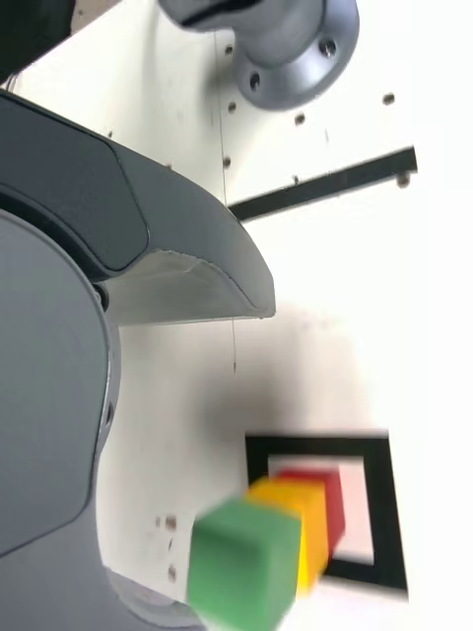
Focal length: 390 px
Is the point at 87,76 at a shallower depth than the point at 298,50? no
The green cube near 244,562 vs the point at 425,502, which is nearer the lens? the green cube near 244,562
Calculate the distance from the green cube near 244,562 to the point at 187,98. 0.37m
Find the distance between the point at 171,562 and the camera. 0.32m
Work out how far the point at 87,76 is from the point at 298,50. 0.28m
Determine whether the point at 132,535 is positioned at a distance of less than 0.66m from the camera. yes
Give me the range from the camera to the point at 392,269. 0.26m
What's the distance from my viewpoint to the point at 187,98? 0.37m
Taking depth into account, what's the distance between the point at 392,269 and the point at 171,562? 0.29m
